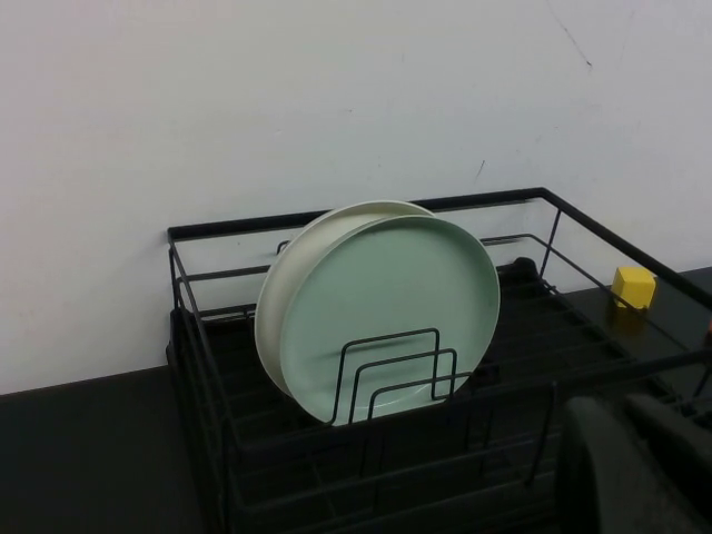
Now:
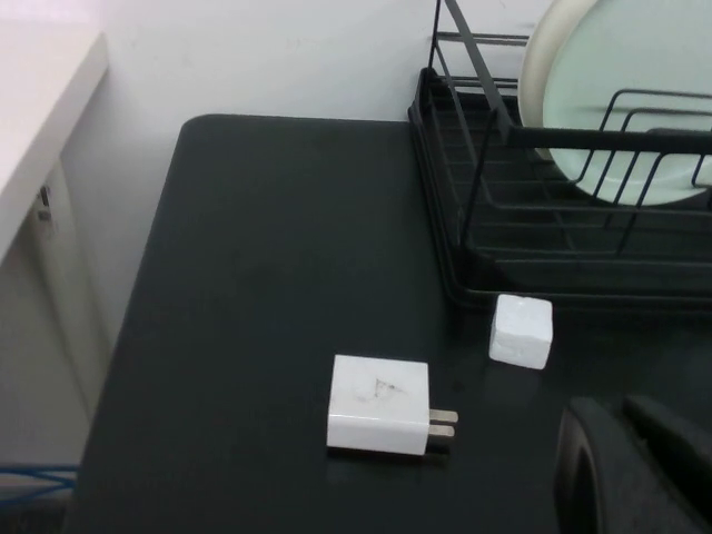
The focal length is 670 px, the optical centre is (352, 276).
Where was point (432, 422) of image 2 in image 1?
out of view
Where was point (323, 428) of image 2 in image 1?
out of view
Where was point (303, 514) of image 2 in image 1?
out of view
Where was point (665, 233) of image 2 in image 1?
[418, 453]
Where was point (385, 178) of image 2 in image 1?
[147, 446]
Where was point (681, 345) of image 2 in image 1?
out of view
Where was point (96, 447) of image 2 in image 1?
out of view
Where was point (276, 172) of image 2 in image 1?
[24, 471]
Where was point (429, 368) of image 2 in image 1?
out of view
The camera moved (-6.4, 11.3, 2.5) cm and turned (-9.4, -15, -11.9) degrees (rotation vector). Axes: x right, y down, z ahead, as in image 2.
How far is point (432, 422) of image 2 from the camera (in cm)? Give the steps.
Same point in image 1: out of view, so can't triangulate
Depth: about 37.1 cm
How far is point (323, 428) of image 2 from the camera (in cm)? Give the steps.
Same point in image 1: out of view, so can't triangulate
Depth: about 38.4 cm
